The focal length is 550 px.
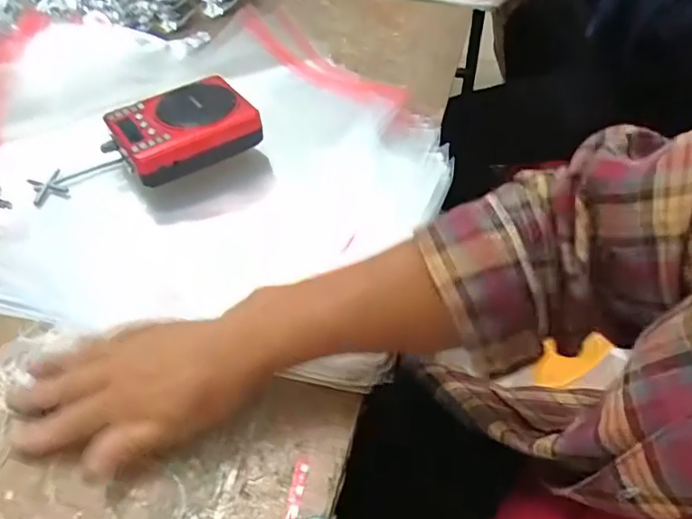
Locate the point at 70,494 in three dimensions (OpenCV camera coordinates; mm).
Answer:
(-161, 137, 320)

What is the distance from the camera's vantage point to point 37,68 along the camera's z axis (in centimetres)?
56.9

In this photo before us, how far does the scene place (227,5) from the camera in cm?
77.9

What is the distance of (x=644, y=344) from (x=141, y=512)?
0.277 metres

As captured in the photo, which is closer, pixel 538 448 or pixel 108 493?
pixel 538 448

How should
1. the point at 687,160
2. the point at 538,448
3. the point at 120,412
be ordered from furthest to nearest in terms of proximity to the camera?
the point at 120,412, the point at 538,448, the point at 687,160

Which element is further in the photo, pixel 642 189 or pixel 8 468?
pixel 8 468

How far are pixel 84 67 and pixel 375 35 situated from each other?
0.357m

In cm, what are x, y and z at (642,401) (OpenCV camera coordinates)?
(11.6, 5.5, 21.4)

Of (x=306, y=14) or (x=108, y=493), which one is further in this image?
(x=306, y=14)

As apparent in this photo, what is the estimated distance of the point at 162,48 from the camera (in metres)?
0.589

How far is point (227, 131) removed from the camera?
48.2 cm

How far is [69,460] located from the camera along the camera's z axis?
32.9 centimetres

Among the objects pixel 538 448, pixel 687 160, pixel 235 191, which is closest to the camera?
pixel 687 160

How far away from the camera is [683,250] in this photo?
23.7 cm

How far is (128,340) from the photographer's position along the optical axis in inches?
13.45

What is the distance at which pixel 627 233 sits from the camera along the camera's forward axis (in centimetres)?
25.4

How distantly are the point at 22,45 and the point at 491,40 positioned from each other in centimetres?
159.2

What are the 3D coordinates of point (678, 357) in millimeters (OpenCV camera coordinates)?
(123, 36, 204)

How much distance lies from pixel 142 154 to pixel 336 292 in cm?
23.6

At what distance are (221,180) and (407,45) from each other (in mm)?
326

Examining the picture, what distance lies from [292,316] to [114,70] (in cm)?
42.6

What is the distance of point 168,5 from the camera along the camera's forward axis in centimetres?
75.4
